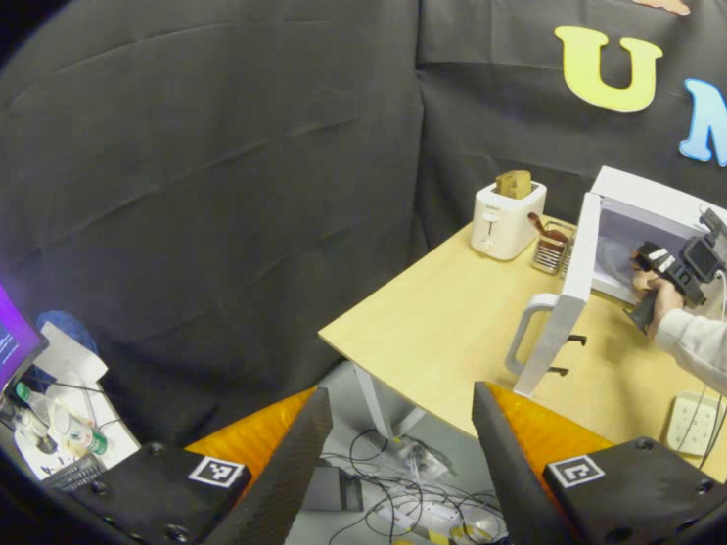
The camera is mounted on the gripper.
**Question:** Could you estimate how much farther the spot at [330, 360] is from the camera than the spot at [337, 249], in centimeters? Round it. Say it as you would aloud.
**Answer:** Twenty centimetres.

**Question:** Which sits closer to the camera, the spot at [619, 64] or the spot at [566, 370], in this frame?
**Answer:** The spot at [566, 370].

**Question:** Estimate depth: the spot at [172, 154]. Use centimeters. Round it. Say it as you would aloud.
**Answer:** Fifty-five centimetres.

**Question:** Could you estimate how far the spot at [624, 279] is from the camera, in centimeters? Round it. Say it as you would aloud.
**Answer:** Fifty-four centimetres.

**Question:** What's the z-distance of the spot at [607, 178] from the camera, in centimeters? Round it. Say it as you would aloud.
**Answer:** Fifty-five centimetres.

